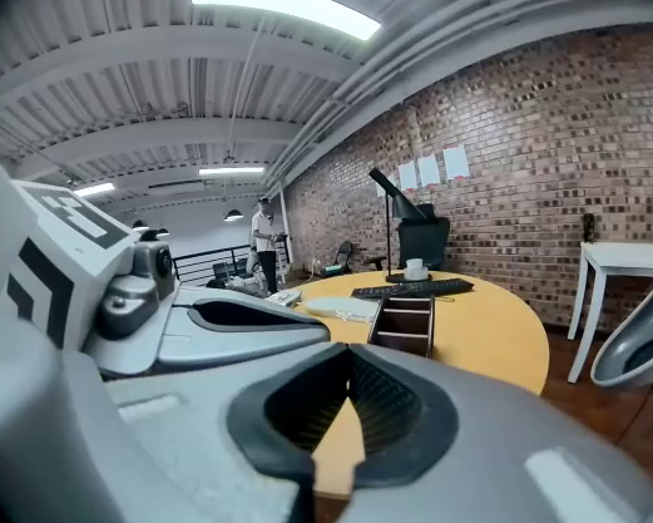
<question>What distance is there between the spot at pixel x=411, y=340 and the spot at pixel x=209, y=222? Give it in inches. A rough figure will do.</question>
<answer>233 inches</answer>
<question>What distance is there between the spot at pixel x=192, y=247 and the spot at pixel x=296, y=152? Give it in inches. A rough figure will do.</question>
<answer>153 inches</answer>
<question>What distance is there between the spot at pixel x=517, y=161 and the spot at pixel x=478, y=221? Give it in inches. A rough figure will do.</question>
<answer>24 inches</answer>
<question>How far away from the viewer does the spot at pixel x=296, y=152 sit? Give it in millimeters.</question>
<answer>3256 millimeters</answer>
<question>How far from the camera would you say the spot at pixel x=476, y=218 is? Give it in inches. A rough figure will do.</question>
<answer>53 inches</answer>
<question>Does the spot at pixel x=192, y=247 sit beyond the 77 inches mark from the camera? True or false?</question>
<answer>True</answer>
